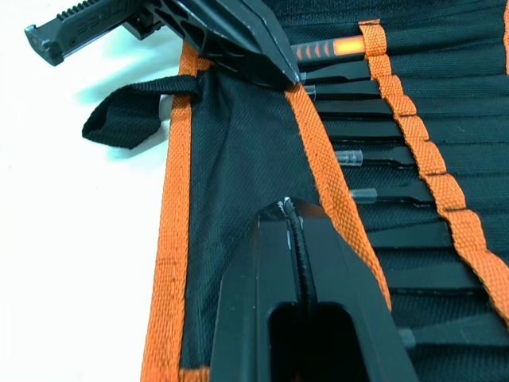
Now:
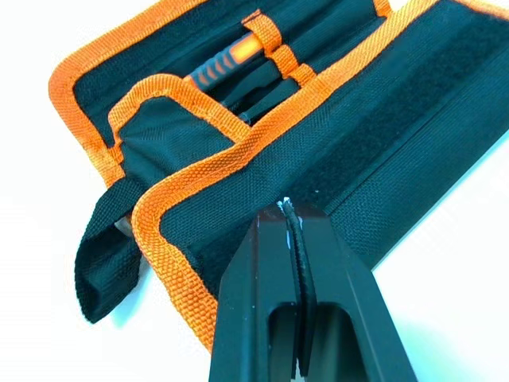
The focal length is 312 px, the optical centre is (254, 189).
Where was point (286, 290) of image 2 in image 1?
on the gripper
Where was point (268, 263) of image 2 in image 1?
on the gripper
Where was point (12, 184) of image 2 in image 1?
out of view
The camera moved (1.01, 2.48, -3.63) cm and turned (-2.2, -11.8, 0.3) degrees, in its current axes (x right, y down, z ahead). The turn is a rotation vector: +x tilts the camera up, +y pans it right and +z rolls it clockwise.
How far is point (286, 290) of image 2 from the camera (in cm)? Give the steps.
Match in image 1: it moves with the camera, so can't triangulate
Estimated depth ≈ 6.0 cm
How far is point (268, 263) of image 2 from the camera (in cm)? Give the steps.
Match in image 1: it moves with the camera, so can't triangulate
Estimated depth ≈ 6.5 cm
